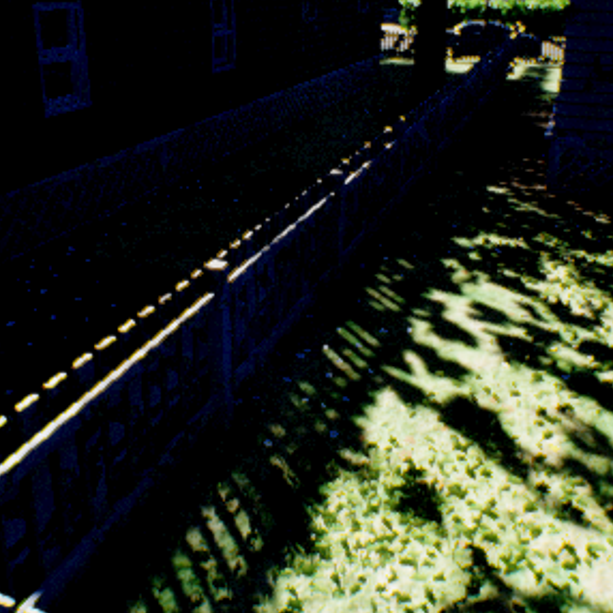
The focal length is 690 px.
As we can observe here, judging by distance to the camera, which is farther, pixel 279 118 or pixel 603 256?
pixel 279 118

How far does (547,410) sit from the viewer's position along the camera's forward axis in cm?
686

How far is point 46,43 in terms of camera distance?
18.4 metres

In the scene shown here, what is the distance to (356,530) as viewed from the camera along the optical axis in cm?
546

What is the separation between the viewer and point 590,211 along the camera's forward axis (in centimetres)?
1213

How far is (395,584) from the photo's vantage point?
5059mm

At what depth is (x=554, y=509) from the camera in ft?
18.7

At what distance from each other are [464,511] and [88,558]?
2.81 meters

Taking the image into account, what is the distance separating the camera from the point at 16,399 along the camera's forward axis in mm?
6897

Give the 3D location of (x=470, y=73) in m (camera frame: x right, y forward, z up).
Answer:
(4.33, 17.50, 6.20)

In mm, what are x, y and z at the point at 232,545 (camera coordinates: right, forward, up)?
(-548, 5332, -1707)

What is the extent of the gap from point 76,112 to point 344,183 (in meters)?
4.59

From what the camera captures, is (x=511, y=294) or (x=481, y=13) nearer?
(x=511, y=294)

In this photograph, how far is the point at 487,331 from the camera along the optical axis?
8.23 metres

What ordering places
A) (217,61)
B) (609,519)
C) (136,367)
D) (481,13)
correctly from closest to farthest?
(136,367)
(609,519)
(217,61)
(481,13)

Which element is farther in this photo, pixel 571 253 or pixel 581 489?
pixel 571 253

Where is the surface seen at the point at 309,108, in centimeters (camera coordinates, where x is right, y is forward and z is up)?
(9, 1947, 587)

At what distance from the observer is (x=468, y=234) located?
36.2 ft

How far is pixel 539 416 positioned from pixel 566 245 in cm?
475

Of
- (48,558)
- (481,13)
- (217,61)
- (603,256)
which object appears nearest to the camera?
(48,558)

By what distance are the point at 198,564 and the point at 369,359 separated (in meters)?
3.14

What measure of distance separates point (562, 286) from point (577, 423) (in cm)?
306

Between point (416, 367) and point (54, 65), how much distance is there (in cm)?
1573
